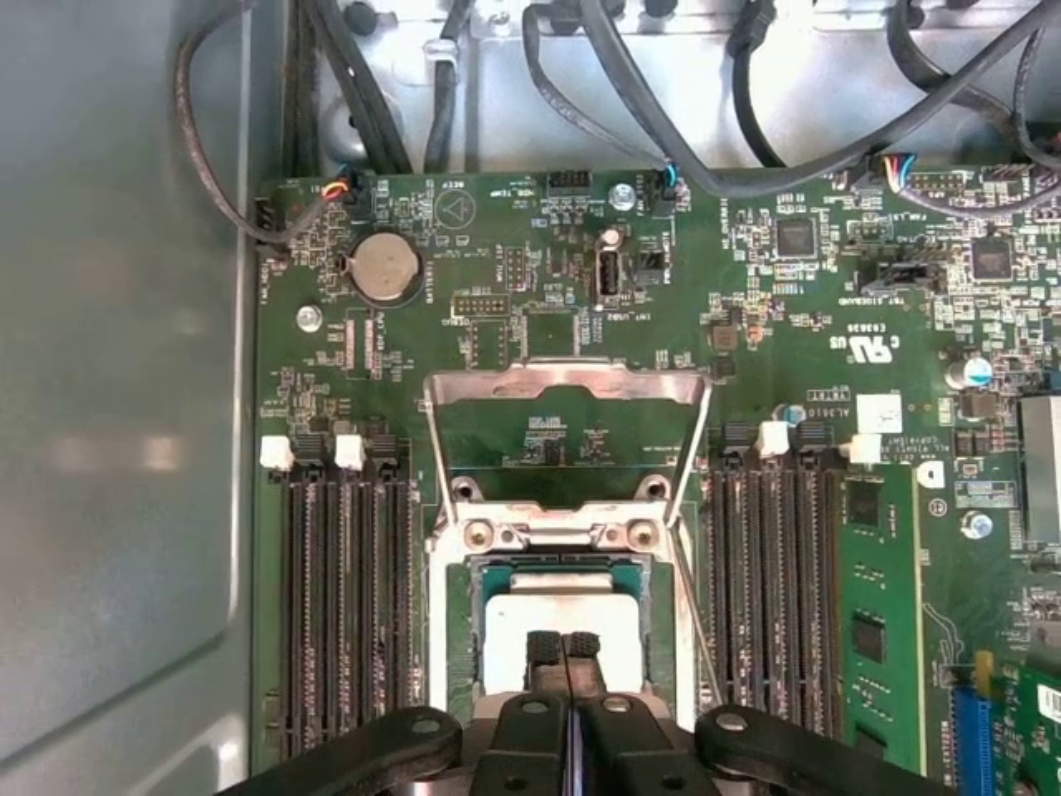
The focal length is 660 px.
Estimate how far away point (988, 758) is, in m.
0.175
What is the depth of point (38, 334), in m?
0.116
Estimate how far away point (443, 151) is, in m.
0.217
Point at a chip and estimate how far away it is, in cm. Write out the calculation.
Location: (992, 252)
Edge pixels: (992, 236), (992, 279)
Apparent size = 279 − 236 = 43 px
Real size ≈ 1.3 cm
Depth = focal length × real size / apparent size = 660 × 1.3 / 43 = 20.0 cm
